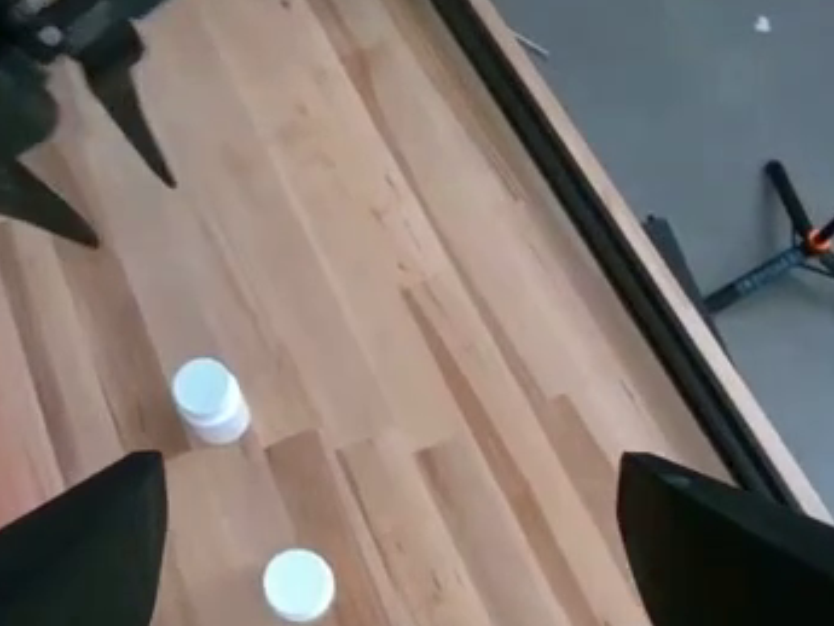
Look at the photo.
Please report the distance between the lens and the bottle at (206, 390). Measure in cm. Measured from the camera, the bottle at (206, 390) is 47.5cm away.
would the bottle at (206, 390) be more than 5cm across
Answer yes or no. no
